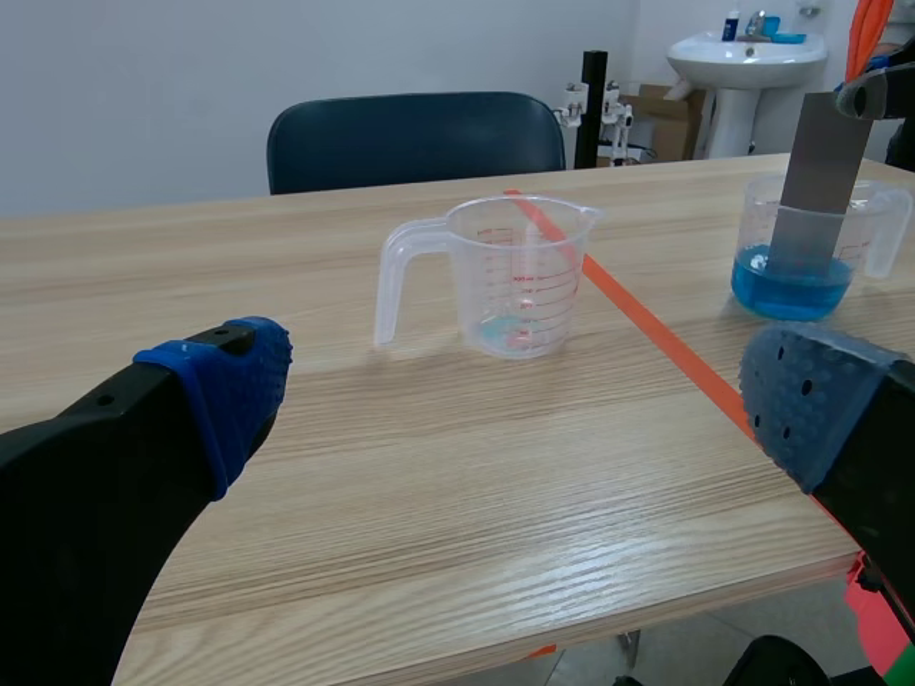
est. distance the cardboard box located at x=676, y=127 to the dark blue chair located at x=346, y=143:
2.25 m
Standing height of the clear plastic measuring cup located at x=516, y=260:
0.09 m
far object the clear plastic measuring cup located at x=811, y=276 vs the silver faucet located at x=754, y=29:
the silver faucet
